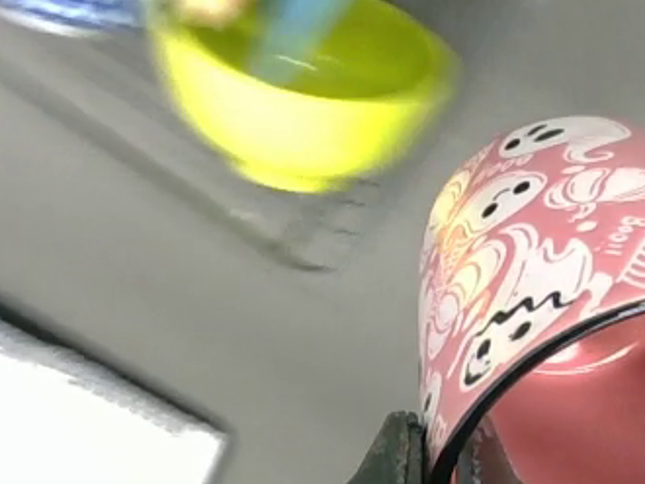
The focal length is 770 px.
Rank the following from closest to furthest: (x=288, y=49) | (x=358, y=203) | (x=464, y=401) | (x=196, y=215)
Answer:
(x=464, y=401) < (x=288, y=49) < (x=358, y=203) < (x=196, y=215)

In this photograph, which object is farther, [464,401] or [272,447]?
[272,447]

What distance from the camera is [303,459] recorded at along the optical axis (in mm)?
444

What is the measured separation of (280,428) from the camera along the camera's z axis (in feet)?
1.461

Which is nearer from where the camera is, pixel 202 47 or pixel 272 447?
pixel 202 47

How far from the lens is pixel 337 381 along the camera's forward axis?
42.8 centimetres

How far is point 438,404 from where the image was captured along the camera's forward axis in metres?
0.128

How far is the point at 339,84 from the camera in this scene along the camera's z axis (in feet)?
0.958

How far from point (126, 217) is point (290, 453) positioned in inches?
6.46

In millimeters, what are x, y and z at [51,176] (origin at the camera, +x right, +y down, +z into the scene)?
(-151, -35, 466)

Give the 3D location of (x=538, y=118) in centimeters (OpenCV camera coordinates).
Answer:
(10.5, -6.0, 36.9)

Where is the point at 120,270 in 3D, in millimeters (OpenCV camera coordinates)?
(-115, 18, 462)

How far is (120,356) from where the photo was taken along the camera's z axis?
47.3 centimetres

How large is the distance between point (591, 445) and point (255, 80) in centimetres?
16.8

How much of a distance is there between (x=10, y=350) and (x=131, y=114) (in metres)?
0.154

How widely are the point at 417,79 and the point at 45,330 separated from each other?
0.972 ft

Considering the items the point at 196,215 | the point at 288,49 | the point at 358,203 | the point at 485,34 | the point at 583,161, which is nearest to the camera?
the point at 583,161

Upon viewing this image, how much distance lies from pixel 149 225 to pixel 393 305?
14.6 cm

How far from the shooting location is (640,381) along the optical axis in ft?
0.597

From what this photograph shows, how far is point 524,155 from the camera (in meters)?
0.174

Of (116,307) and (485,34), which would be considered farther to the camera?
(116,307)

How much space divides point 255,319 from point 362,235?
8.1 cm

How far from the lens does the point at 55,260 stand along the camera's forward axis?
1.561 ft
